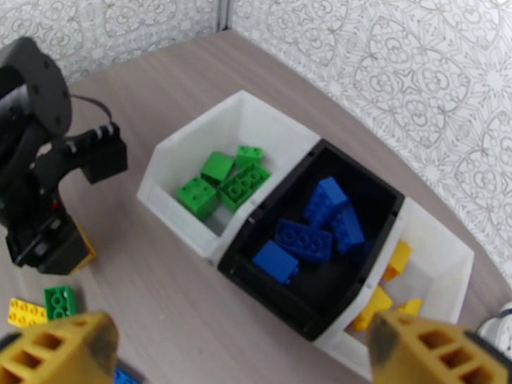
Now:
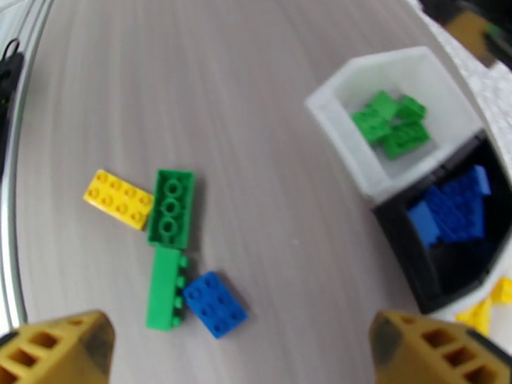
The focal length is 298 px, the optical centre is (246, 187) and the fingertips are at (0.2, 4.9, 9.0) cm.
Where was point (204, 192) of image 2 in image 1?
[83, 297]
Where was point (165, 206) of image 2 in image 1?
[55, 315]
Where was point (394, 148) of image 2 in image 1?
[232, 203]
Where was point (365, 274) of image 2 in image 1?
[238, 324]
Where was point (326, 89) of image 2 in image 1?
[147, 179]
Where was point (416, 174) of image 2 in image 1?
[237, 222]
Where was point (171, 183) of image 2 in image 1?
[55, 297]
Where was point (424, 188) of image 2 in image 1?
[253, 230]
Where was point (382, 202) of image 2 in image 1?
[219, 260]
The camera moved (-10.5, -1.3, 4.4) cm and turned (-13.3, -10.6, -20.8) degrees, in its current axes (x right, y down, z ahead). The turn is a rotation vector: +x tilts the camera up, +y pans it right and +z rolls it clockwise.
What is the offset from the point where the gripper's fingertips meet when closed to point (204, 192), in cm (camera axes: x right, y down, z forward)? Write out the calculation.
Same point in image 1: (83, 297)
Lens distortion: too large to triangulate
Depth by eye ≈ 26.4 cm
Right of the camera = (x − centre x) × depth / focal length = (204 − 246) × 26.4 / 298 = -3.7 cm
Down from the camera = (y − centre y) × depth / focal length = (192 − 187) × 26.4 / 298 = 0.4 cm
From the fingertips = (right, down, depth) − fingertips = (-3.7, 0.4, 26.4) − (0.2, 4.9, 9.0) = (-3.9, -4.5, 17.4) cm
Would the fingertips close on that exact spot? no
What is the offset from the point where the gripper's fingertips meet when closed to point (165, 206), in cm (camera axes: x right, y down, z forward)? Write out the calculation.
Same point in image 1: (55, 315)
Lens distortion: too large to triangulate
Depth by eye ≈ 23.6 cm
Right of the camera ≈ -6.6 cm
Down from the camera ≈ 1.5 cm
From the fingertips = (right, down, depth) − fingertips = (-6.6, 1.5, 23.6) − (0.2, 4.9, 9.0) = (-6.8, -3.4, 14.6) cm
Would the fingertips close on that exact spot? no
